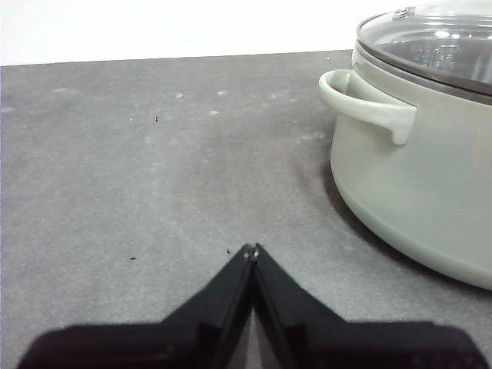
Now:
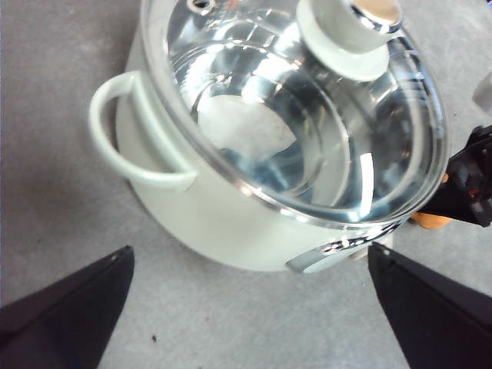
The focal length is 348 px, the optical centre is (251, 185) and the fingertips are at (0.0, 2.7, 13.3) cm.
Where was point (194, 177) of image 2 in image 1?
[413, 116]
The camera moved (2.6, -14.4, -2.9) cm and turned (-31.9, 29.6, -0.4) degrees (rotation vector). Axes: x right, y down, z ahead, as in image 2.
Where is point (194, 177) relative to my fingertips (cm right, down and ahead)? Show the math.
Same point in image 1: (413, 116)
Lens distortion: small
Without the rotation = (413, 116) rotated by (31.9, -29.6, 0.4) degrees = (238, -118)
Parallax in y = -118 − 177 = -295 px
Pixels from centre = -118 − 185 = -303 px
Depth = (focal length × move down − pixels from centre × move ahead) ÷ parallax = (348 × (-14.4) − (-303) × (-2.9)) ÷ (-295) = (-5011.2 − 878.7) ÷ (-295) = -5889.9 ÷ (-295) = 20.0 cm
Right of the camera = (x − centre x) × depth ÷ focal length = (194 − 251) × 20.0 ÷ 348 = -3.3 cm
Down from the camera = (y − centre y) × depth ÷ focal length = (177 − 185) × 20.0 ÷ 348 = -0.5 cm
Offset = (right, down, depth) − fingertips = (-3.3, -0.5, 20.0) − (0.0, 2.7, 13.3) = (-3.3, -3.2, 6.7) cm
Between the fingers? no
